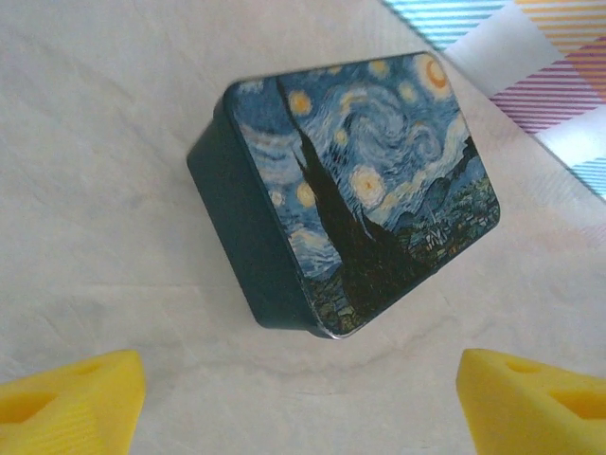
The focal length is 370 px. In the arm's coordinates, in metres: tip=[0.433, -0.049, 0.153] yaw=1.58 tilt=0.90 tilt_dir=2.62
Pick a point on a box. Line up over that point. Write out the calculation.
Box: at (350, 190)
Where the gripper would land: (167, 353)
Gap right in the picture ≈ 0.065 m
Gap up in the picture ≈ 0.080 m
Picture right, in the arm's axes = (cos(yaw), sin(yaw)) = (cos(1.58), sin(1.58)) = (-0.009, 1.000)
Picture up, in the arm's axes = (-sin(yaw), cos(yaw)) = (-1.000, -0.009)
Move = gap right * picture right + gap up * picture up = 0.065 * (-0.009, 1.000) + 0.080 * (-1.000, -0.009) = (-0.081, 0.064) m
New position = tip + move = (0.433, -0.049) + (-0.081, 0.064) = (0.352, 0.015) m
Length of the move = sqrt((-0.081)^2 + 0.064^2) = 0.103 m
Lined up before moving (within 0.02 m)? 0.103 >= 0.02, so no
